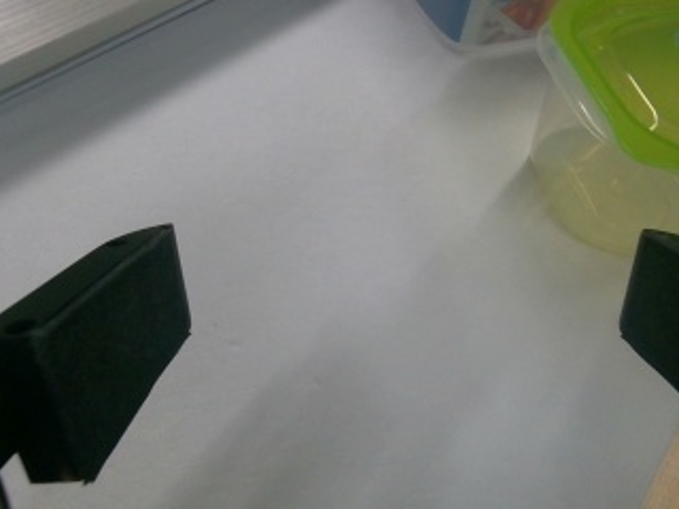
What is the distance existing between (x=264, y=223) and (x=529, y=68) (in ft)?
0.512

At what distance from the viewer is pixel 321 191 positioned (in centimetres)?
17.9

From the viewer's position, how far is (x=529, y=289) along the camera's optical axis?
16.0cm

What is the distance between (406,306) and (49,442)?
0.362ft

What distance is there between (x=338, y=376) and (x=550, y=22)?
0.129 meters

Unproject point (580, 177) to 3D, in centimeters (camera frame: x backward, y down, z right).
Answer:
(-18.9, -3.3, 10.3)

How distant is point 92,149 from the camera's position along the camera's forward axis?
0.611ft

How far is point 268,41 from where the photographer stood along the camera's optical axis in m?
0.225

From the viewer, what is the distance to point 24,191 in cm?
17.5

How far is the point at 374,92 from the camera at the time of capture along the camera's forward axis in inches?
8.24

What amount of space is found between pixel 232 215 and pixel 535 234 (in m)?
0.115

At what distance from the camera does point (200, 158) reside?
18.6 cm

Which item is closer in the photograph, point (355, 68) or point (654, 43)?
point (654, 43)

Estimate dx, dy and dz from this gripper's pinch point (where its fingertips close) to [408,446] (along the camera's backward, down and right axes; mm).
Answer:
(-22, 54, 2)

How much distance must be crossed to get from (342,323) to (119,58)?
16.1 cm

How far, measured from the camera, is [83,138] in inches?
7.44

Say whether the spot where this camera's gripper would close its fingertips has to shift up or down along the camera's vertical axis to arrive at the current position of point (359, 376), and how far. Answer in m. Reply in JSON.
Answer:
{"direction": "down", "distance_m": 0.036}

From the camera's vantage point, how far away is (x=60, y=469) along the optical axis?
66mm

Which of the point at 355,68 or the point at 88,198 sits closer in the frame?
the point at 88,198

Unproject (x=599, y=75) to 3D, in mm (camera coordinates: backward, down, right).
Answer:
(-125, -51, 74)

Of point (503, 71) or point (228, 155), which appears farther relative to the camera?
point (503, 71)

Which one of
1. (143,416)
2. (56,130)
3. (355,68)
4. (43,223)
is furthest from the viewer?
(355,68)

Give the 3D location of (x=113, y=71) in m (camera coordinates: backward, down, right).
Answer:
(-0.209, -0.081, -0.099)

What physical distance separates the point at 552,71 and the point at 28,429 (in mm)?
148

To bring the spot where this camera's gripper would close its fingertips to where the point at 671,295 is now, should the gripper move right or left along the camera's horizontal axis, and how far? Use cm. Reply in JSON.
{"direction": "right", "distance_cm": 3.3}

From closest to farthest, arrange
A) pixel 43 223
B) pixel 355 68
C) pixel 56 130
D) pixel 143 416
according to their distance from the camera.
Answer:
1. pixel 143 416
2. pixel 43 223
3. pixel 56 130
4. pixel 355 68

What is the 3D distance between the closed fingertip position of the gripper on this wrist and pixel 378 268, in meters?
0.053
